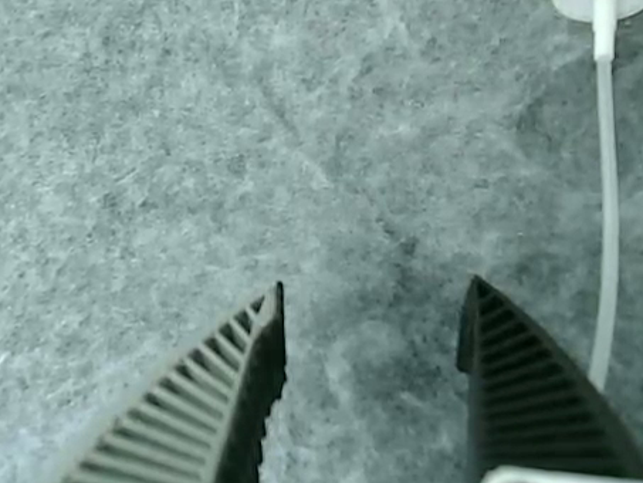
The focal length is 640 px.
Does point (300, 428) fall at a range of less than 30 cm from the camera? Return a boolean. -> true
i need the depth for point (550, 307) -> 13.7 cm
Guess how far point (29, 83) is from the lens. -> 17.5 cm
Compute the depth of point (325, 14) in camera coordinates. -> 16.0 cm
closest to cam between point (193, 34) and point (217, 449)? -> point (217, 449)
